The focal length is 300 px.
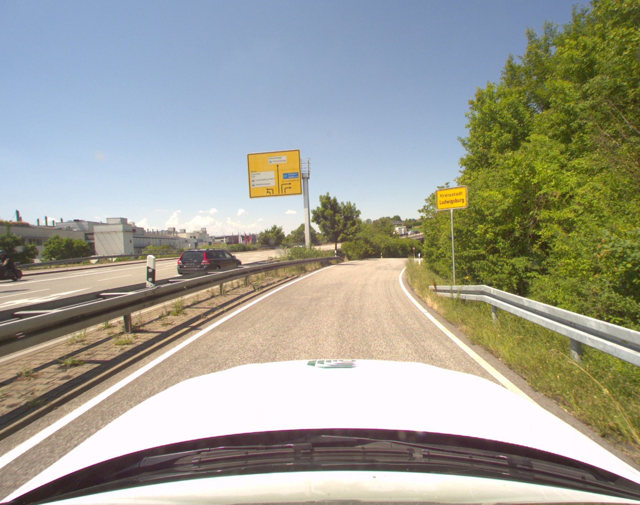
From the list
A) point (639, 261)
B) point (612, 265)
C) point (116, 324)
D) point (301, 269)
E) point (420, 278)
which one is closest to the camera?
point (612, 265)

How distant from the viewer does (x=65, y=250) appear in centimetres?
4421

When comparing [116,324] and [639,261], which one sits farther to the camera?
[116,324]

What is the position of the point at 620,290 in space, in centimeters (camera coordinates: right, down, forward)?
(417, 52, 408)

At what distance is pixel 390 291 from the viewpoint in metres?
10.4

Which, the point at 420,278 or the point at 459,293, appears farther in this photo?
the point at 420,278

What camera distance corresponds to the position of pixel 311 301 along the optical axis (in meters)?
8.51

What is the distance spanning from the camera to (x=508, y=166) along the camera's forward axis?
7.41m

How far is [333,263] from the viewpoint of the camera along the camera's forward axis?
25840mm

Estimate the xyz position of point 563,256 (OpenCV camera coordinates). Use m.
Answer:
(4.68, 0.07, 5.67)

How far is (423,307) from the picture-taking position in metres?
7.47

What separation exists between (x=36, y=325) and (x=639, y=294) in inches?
290

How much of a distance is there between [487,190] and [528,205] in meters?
2.38

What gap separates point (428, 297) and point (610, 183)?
4580mm

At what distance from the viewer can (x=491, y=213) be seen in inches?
337

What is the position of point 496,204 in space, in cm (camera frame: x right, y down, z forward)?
(477, -129, 799)

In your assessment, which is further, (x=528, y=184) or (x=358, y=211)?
(x=358, y=211)

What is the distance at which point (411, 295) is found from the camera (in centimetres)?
949

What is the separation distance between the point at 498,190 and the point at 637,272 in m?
6.04

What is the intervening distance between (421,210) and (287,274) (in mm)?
8256

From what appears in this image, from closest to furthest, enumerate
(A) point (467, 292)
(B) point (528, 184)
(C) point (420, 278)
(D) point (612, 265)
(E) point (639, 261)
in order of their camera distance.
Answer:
(D) point (612, 265) < (E) point (639, 261) < (A) point (467, 292) < (B) point (528, 184) < (C) point (420, 278)

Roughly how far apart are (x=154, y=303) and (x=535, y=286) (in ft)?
24.7

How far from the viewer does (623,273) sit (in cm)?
376
